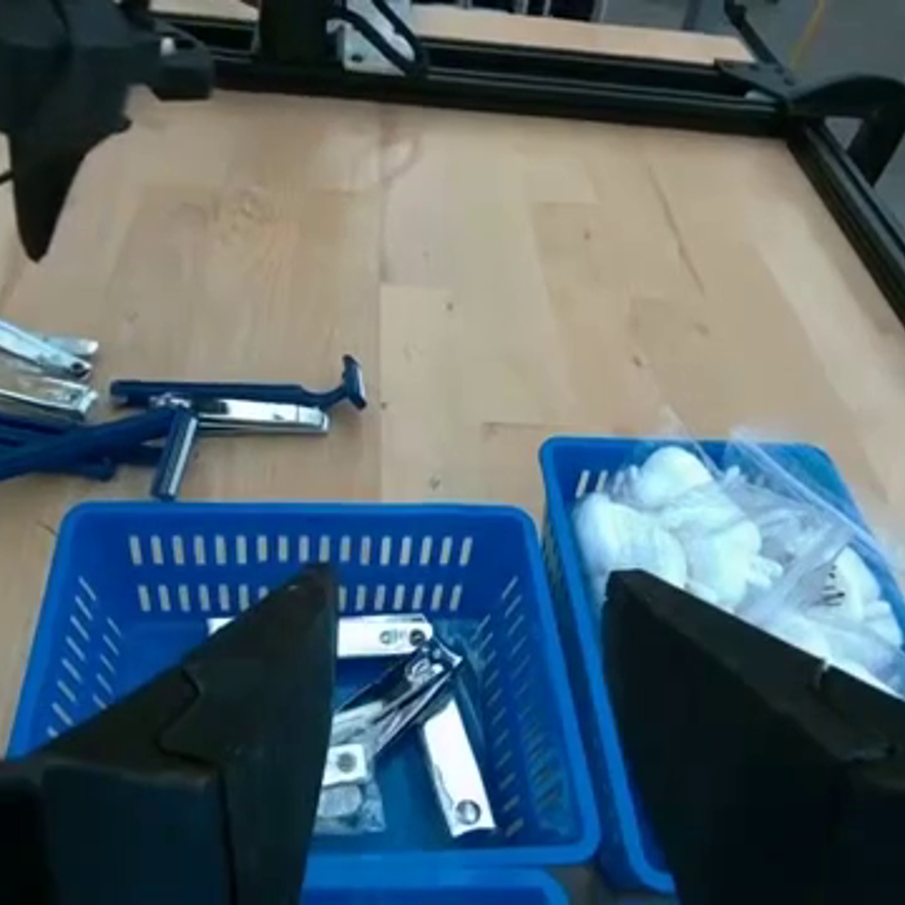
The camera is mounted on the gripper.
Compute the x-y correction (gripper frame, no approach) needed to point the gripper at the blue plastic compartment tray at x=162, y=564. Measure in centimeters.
left 8.6 centimeters, down 7.4 centimeters
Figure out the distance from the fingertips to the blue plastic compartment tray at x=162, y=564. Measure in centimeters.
approx. 18.6 centimeters
